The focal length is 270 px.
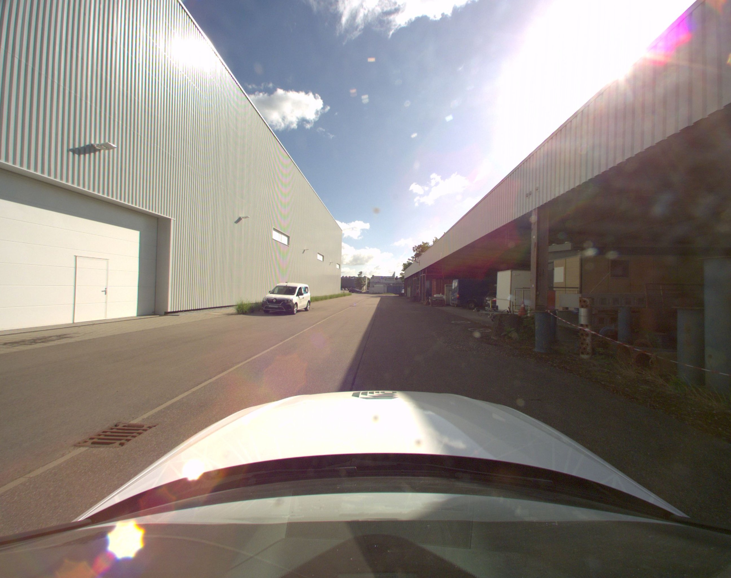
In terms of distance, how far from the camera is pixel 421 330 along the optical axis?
10.1 metres

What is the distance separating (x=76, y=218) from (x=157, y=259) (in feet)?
11.1

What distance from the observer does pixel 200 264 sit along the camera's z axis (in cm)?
1467

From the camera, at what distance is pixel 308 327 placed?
437 inches

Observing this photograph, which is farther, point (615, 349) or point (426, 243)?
point (426, 243)

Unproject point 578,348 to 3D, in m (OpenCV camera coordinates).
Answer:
(4.66, 1.34, 6.12)

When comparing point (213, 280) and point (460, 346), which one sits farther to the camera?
point (213, 280)

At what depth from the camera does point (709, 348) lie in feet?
13.0

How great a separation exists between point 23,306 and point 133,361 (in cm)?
602

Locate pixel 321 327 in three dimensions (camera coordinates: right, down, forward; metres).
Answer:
(-1.97, 1.61, 11.04)

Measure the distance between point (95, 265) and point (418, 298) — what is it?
29175 mm

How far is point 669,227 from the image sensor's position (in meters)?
13.6

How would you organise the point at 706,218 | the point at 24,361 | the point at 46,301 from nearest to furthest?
the point at 24,361 < the point at 46,301 < the point at 706,218

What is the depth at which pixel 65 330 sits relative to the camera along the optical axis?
806 centimetres

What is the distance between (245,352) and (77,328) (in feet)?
20.0

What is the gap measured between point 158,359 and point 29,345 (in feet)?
11.0

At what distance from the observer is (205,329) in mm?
9488

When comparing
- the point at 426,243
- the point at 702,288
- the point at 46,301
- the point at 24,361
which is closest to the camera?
the point at 702,288

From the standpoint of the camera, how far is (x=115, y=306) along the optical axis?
35.3 ft

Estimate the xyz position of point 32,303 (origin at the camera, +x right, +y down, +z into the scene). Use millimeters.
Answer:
(-10133, 469, 8195)

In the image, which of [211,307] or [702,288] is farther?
[211,307]

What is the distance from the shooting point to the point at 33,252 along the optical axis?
26.8ft

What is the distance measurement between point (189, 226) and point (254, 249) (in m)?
6.89
